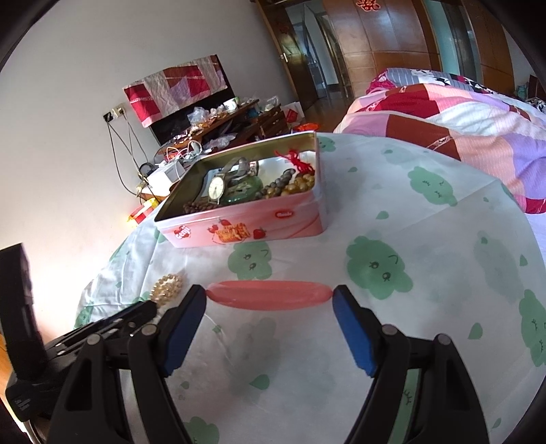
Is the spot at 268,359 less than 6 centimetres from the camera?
no
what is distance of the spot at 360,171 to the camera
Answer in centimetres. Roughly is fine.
Approximately 23 centimetres.
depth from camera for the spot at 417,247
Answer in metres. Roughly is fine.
0.14 metres or so.
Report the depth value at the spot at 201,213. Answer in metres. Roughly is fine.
I'd estimate 0.20 metres.
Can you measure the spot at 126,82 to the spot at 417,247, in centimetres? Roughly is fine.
Approximately 179 centimetres.
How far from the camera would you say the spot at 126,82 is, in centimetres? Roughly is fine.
I'd say 95 centimetres.
